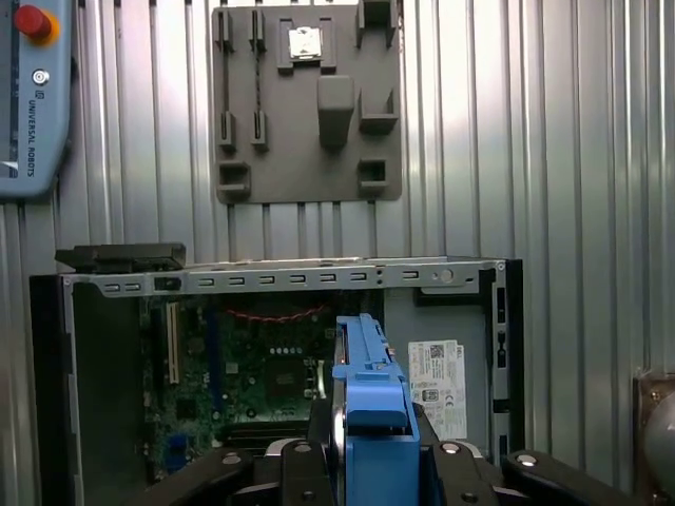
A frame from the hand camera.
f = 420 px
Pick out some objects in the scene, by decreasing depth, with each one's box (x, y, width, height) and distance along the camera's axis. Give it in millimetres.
green motherboard: [141, 291, 237, 192], 455 mm
black plastic part: [320, 17, 18, 57], 450 mm
silver metal chip: [289, 26, 33, 34], 448 mm
black plastic part: [358, 159, 30, 38], 447 mm
black plastic part: [251, 110, 18, 42], 442 mm
black plastic part: [359, 89, 40, 47], 442 mm
black plastic part: [217, 160, 34, 40], 441 mm
black plastic part: [213, 11, 21, 42], 439 mm
black plastic part: [218, 111, 18, 42], 439 mm
black plastic part: [248, 9, 18, 43], 436 mm
black plastic part: [316, 76, 39, 74], 326 mm
black plastic part: [55, 242, 131, 32], 316 mm
black plastic part: [30, 275, 46, 231], 300 mm
black plastic part: [502, 450, 140, 56], 97 mm
black plastic part: [432, 443, 67, 63], 95 mm
black plastic part: [126, 448, 127, 58], 95 mm
black plastic part: [281, 441, 54, 65], 94 mm

